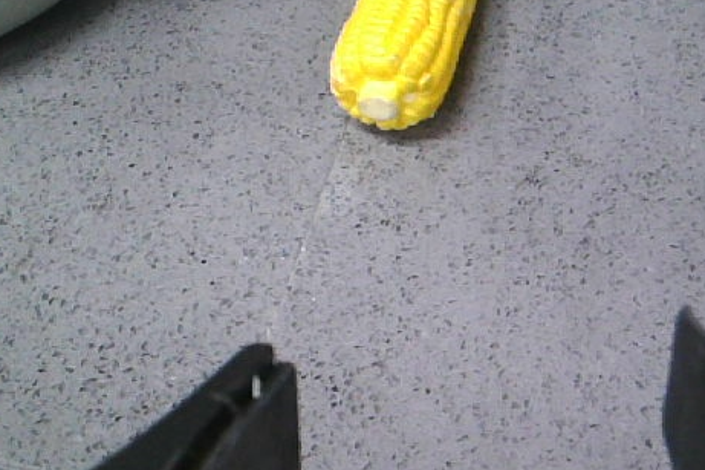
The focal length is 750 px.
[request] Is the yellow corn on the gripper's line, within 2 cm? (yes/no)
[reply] No
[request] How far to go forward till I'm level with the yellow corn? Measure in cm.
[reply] 19.9
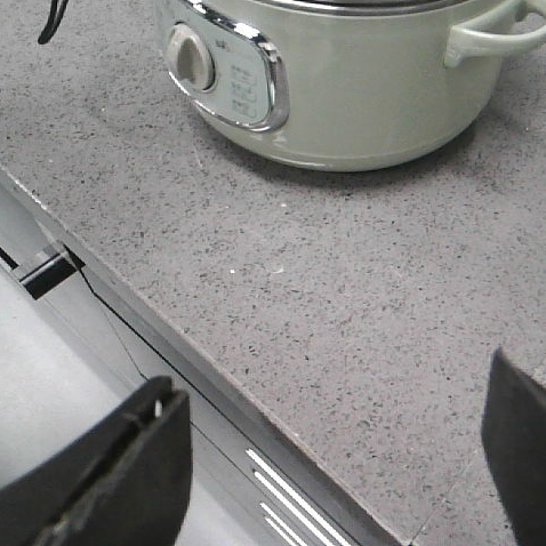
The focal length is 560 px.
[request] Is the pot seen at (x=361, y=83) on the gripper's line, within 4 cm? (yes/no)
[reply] No
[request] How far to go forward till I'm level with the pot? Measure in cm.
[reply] 23.9
